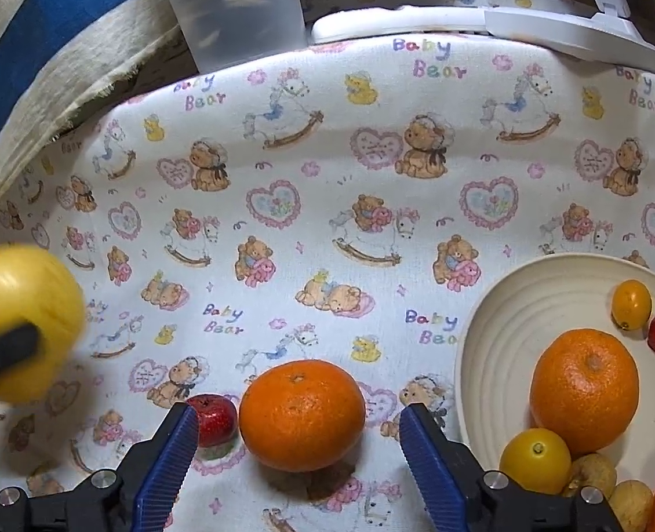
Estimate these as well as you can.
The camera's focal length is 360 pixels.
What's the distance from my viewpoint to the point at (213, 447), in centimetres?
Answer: 14.6
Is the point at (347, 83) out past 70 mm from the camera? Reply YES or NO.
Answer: YES
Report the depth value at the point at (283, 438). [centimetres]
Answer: 11.4
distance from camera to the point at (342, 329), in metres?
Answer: 0.198
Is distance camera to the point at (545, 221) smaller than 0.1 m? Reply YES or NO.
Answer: NO
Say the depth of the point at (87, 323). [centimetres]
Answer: 24.4
